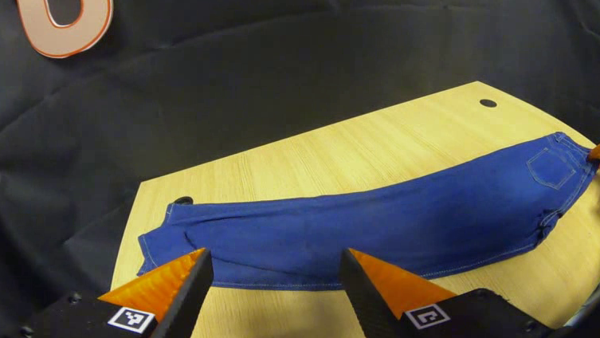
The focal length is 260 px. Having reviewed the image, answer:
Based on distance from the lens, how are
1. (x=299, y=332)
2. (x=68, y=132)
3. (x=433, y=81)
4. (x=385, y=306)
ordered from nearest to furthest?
(x=385, y=306), (x=299, y=332), (x=68, y=132), (x=433, y=81)

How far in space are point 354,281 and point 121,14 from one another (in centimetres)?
55.5

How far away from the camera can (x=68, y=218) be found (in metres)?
0.491

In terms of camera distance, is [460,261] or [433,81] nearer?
[460,261]

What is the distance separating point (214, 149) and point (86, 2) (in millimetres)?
491

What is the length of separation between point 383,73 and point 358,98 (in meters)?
0.101

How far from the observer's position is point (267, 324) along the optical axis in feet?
0.841

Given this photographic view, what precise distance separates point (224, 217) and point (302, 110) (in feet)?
1.101

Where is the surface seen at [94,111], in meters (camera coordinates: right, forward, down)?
(-0.448, 0.412, -0.136)

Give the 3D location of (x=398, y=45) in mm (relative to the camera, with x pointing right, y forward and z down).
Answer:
(257, 534, -339)

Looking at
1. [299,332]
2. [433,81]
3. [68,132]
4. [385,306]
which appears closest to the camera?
[385,306]

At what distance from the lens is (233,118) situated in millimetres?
550

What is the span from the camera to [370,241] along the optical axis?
333mm

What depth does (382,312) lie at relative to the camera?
0.283 feet

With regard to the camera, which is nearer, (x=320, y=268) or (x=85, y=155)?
(x=320, y=268)

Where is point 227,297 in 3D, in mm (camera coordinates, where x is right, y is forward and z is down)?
(-92, 296, 201)

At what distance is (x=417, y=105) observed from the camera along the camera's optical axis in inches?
25.80

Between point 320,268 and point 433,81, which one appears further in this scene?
point 433,81

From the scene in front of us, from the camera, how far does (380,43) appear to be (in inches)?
20.37

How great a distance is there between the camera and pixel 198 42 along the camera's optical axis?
0.402 meters

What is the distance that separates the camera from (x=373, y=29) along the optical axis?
0.485 metres

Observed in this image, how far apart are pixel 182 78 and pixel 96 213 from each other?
1.704 ft

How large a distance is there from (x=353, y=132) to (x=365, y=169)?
15.3cm
